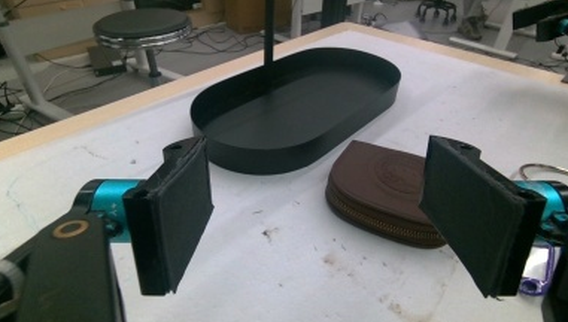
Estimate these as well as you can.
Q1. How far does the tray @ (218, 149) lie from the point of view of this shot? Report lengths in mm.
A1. Around 297 mm.

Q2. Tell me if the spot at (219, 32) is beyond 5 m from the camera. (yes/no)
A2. No.

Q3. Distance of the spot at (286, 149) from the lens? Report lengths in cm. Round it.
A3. Around 29 cm.

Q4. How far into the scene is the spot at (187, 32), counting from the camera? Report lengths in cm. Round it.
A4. Around 110 cm.

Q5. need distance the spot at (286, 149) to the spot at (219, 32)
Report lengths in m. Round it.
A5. Around 2.52 m.

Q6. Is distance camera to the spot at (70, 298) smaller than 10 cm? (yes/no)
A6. Yes.

